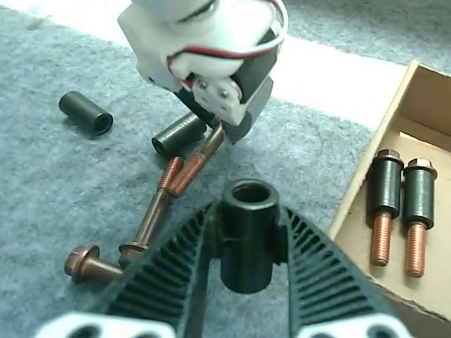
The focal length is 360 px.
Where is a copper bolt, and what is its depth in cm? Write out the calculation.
Location: (83, 264)
Edges: (92, 247), (93, 278)
Apparent span = sqrt((93 - 92)**2 + (278 - 247)**2) = 31 px
Actual span ~ 1.6 cm
Depth = focal length * actual span / apparent span = 360 * 1.6 / 31 = 18.6 cm
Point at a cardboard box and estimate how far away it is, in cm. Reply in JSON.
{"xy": [444, 120], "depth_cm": 26.5}
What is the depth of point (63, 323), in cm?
6.7
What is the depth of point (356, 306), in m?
0.081
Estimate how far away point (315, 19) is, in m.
0.355
